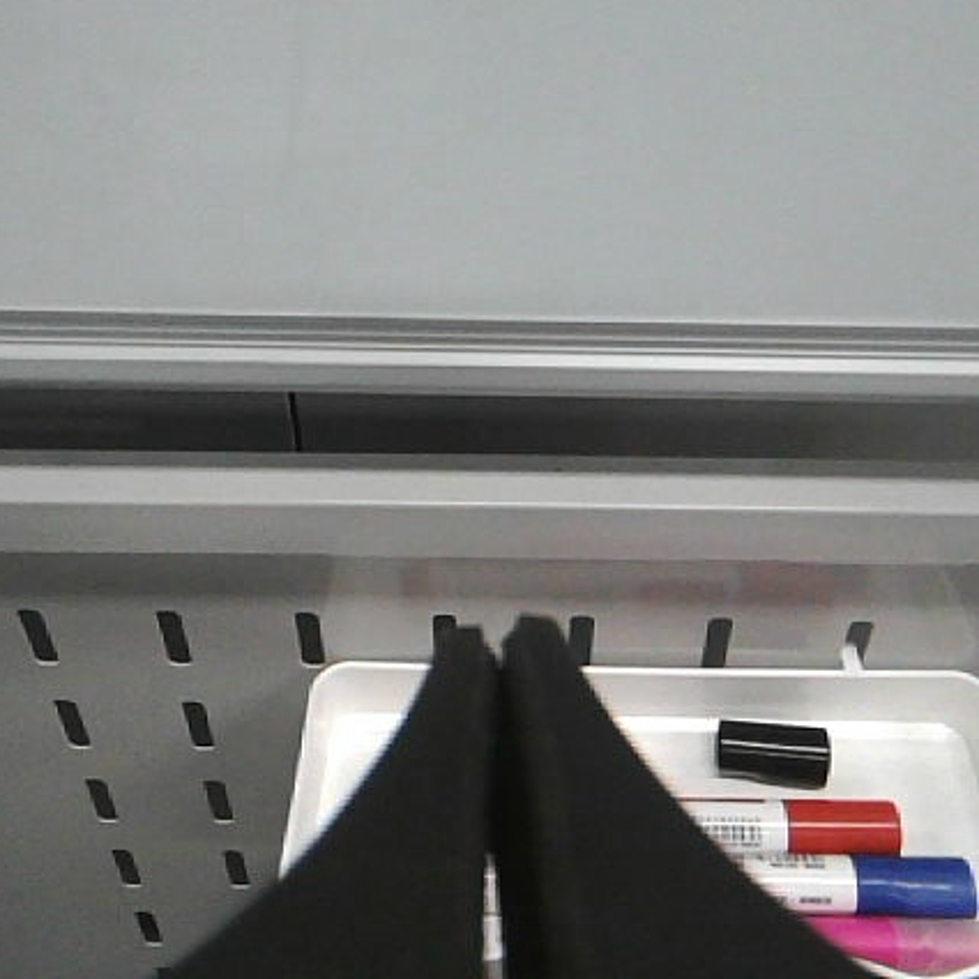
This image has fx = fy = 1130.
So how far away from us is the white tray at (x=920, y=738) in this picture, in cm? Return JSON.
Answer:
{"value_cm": 34.4}
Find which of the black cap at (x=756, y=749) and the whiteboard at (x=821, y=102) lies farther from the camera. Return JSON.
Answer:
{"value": "black cap"}
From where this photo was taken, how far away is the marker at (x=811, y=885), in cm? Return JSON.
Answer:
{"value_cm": 30.4}
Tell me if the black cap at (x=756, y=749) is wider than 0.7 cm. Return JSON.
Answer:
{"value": true}
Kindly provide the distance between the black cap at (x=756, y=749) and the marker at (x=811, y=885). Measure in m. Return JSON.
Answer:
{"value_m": 0.042}
